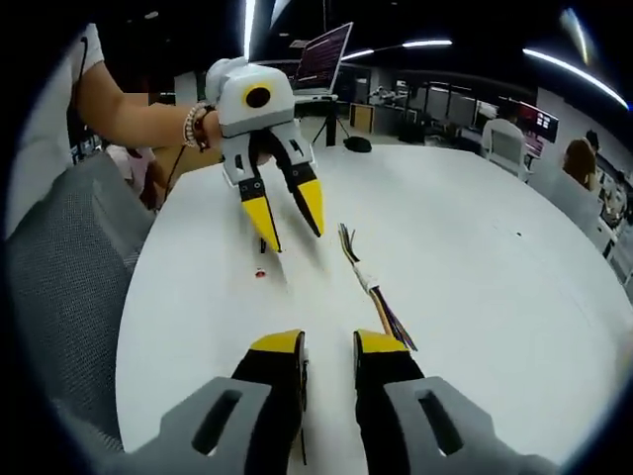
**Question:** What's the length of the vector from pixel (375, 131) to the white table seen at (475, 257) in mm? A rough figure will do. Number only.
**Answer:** 4914

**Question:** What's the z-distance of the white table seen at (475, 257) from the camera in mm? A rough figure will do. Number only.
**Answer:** 214

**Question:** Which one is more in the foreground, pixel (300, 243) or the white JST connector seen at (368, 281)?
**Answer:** white JST connector seen at (368, 281)

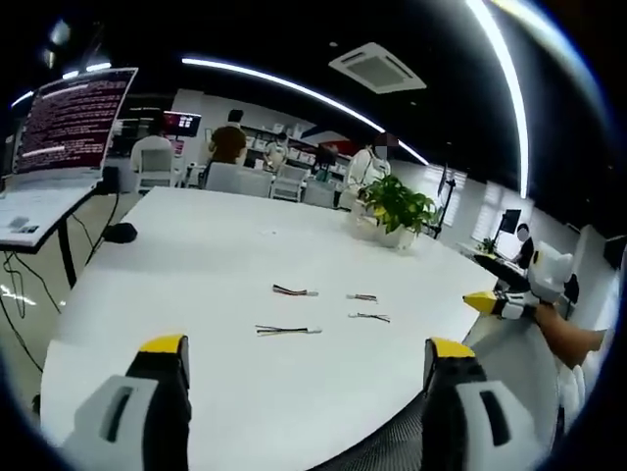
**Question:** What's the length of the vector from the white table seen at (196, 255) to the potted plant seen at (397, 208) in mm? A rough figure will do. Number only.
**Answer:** 801

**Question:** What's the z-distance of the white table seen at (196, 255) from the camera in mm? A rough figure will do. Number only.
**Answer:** 399

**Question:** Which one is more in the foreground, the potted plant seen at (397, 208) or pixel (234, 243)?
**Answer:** pixel (234, 243)

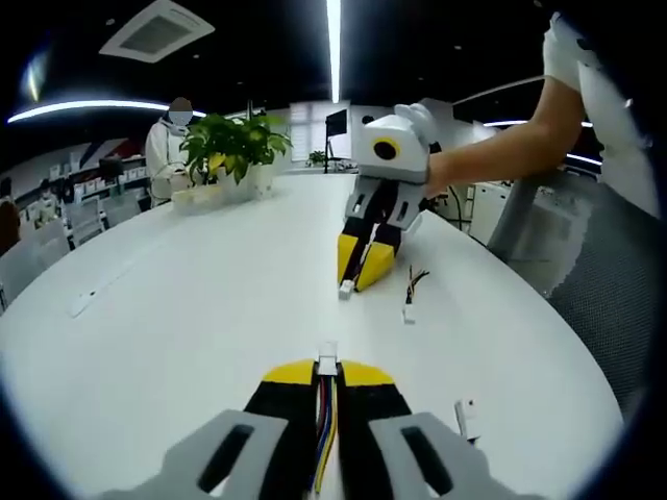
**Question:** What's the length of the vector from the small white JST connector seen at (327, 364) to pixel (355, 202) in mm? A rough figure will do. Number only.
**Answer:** 170

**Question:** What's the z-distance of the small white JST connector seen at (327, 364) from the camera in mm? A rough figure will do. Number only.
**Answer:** 115

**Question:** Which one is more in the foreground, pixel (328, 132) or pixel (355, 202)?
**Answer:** pixel (355, 202)

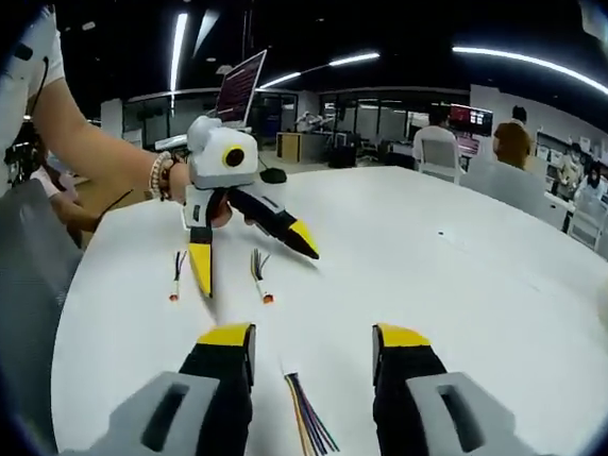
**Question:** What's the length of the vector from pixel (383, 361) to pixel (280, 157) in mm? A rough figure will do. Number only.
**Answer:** 5294

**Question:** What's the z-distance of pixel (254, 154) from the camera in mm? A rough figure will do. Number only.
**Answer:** 246

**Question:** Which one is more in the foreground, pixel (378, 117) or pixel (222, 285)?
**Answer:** pixel (222, 285)

